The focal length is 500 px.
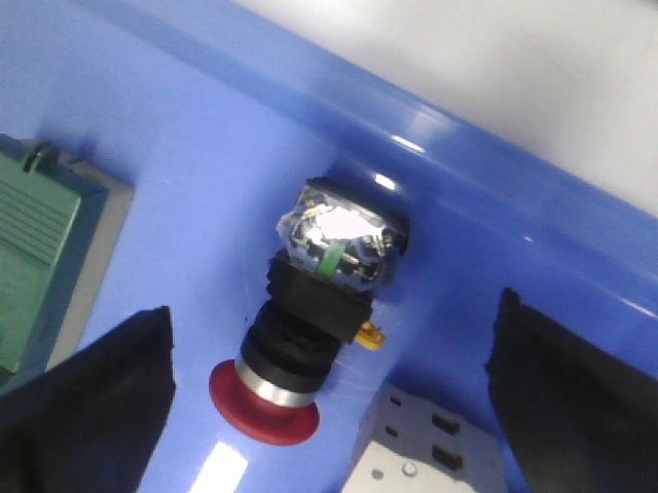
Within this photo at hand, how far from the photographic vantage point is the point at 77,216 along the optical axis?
16.4 centimetres

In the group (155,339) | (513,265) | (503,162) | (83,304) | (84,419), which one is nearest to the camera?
(84,419)

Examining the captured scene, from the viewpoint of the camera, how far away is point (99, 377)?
79 mm

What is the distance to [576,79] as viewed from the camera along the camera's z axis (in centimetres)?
16.0

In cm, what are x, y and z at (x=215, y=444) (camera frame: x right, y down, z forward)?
(-4.5, 8.7, 20.0)

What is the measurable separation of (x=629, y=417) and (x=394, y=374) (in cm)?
11.3

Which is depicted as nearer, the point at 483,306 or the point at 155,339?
the point at 155,339

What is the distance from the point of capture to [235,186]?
7.06 inches

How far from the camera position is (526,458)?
9.5 cm

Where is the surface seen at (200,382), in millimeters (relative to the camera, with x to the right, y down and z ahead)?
(-50, 62, 198)

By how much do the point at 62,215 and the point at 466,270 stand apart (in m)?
0.13

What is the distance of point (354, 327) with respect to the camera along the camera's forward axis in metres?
0.15

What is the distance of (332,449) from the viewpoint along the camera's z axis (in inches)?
7.34

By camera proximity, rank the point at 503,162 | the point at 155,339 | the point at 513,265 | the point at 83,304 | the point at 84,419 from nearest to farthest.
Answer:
the point at 84,419, the point at 155,339, the point at 503,162, the point at 513,265, the point at 83,304

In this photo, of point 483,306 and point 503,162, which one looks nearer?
point 503,162

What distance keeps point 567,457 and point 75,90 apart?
18.8 centimetres

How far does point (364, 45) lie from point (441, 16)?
26 millimetres

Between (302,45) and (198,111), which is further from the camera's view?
(198,111)

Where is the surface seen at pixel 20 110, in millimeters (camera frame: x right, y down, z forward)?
(-117, -43, 192)

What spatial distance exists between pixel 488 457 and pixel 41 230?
0.524ft

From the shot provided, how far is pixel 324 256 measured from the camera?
14.7 centimetres

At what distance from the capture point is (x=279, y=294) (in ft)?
0.49

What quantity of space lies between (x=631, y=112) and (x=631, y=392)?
0.378 feet
